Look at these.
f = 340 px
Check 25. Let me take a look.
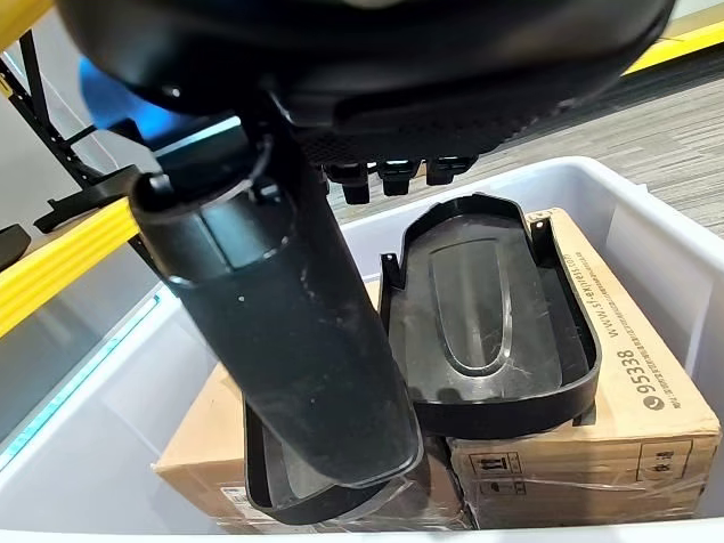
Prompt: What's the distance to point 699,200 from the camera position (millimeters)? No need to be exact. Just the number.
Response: 973

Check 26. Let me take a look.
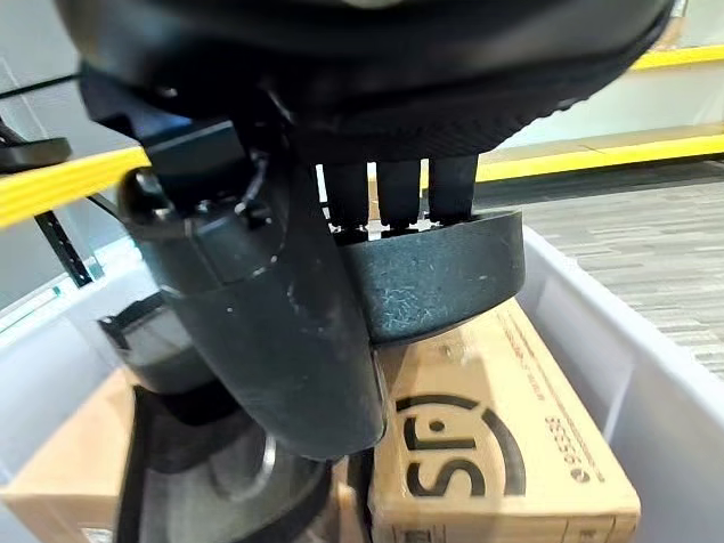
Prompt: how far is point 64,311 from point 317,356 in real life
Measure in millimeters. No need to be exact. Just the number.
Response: 393

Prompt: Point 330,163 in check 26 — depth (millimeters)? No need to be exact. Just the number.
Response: 68

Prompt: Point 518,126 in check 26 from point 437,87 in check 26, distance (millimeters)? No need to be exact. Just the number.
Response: 24

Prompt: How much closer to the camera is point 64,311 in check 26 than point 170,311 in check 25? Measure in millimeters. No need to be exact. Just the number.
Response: 79

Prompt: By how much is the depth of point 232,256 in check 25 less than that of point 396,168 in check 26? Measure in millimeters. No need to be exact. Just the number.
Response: 54

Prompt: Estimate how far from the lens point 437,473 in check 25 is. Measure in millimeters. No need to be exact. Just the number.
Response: 222

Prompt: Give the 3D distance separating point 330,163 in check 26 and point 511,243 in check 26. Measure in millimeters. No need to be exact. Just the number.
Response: 60

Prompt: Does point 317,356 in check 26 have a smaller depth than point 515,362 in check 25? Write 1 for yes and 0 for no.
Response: 1

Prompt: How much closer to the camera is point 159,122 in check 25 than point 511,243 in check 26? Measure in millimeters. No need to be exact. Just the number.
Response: 52

